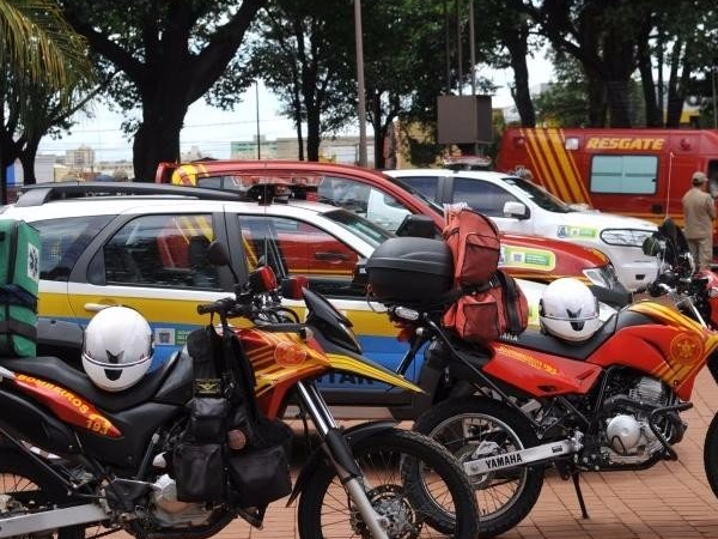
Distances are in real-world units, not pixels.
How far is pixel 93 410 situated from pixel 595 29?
25996mm

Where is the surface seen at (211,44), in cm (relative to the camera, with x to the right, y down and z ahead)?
(-268, -407, 2100)

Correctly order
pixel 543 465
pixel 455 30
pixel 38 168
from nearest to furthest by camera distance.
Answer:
pixel 543 465
pixel 455 30
pixel 38 168

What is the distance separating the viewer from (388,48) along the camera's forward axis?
34.7m

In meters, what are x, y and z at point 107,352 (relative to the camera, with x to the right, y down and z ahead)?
(-0.94, 0.31, 4.29)

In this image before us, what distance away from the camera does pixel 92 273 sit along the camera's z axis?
21.8 ft

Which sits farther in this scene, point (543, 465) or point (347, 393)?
point (347, 393)

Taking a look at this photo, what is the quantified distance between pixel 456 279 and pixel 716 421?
1.40 m

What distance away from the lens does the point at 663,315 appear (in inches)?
210

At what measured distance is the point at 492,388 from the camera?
5259 mm

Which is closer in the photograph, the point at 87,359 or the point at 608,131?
the point at 87,359

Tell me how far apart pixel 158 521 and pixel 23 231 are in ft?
4.02

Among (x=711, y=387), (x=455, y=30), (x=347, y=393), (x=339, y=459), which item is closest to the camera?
(x=339, y=459)

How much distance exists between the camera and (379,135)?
1807 inches

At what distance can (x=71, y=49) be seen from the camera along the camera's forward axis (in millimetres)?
9590

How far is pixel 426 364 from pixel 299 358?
1365 millimetres

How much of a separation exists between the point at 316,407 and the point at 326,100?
130 feet

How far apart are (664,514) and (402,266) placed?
185 cm

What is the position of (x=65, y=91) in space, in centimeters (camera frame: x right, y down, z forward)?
(-241, -146, 950)

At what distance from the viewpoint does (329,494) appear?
14.3 feet

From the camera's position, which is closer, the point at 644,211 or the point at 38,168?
the point at 644,211

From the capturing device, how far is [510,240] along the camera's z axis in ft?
29.5

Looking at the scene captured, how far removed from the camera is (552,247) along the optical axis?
9171 millimetres
